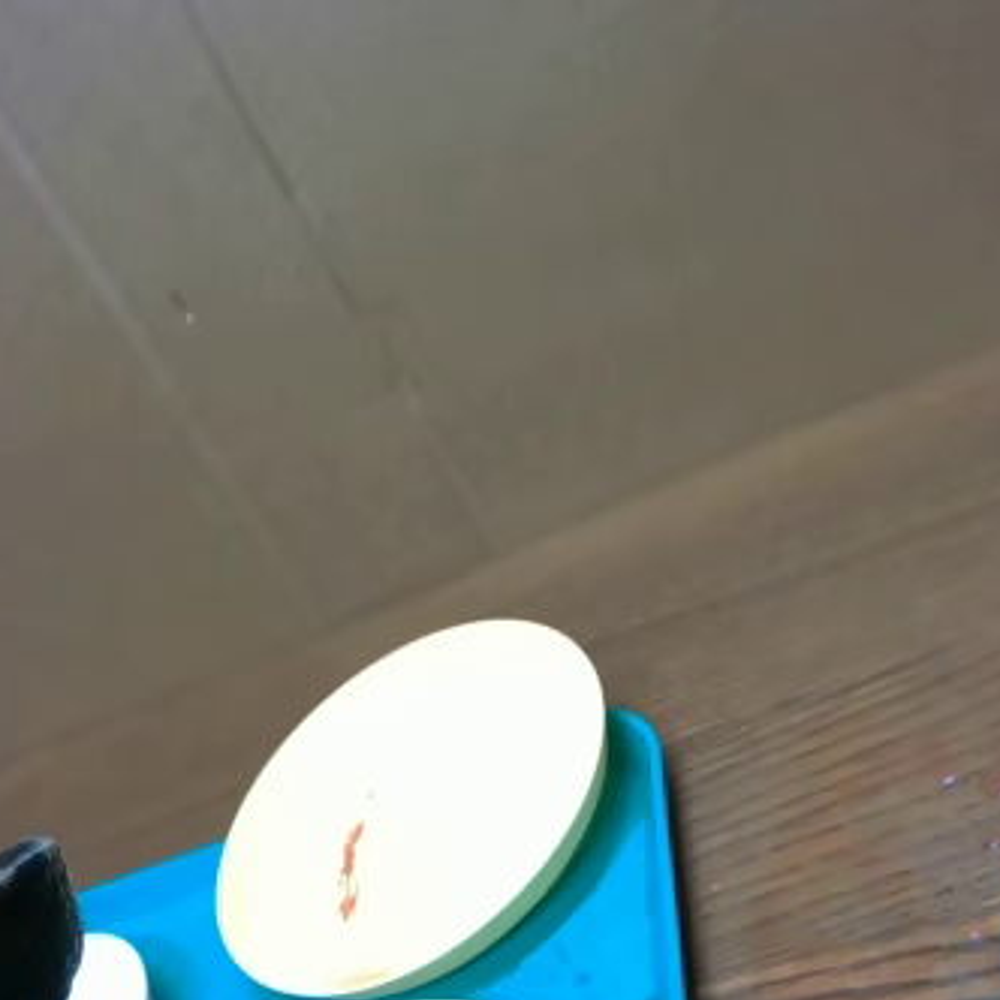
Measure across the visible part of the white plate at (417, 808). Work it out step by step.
Physical size ≈ 18.4 cm
Edges: (253, 978), (581, 650)
Size in pixels = √((581 - 253)² + (978 - 650)²) = 464 px
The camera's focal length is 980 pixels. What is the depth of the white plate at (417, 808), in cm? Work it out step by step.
Distance = focal length · physical size / size in pixels = 980 · 18.4 / 464 = 38.9 cm
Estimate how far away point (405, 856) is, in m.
0.409
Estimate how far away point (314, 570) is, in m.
0.678
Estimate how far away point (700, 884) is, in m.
0.335
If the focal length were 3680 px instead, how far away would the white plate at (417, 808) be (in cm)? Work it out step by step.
Distance = focal length · physical size / size in pixels = 3680 · 18.4 / 464 = 145.9 cm
